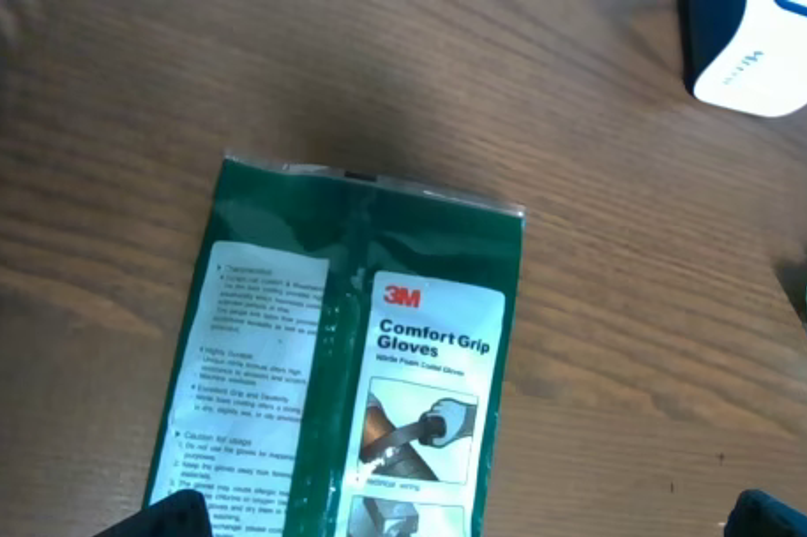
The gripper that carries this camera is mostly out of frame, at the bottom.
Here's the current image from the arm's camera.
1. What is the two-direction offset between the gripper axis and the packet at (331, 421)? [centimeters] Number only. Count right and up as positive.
-5.2, -6.6
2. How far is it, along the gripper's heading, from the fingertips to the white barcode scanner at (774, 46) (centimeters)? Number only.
29.6
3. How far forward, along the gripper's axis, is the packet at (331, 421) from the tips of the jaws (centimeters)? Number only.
11.8
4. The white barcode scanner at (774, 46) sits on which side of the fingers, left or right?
right
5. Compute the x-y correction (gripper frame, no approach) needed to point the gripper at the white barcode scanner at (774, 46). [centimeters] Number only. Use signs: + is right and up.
18.1, 6.9
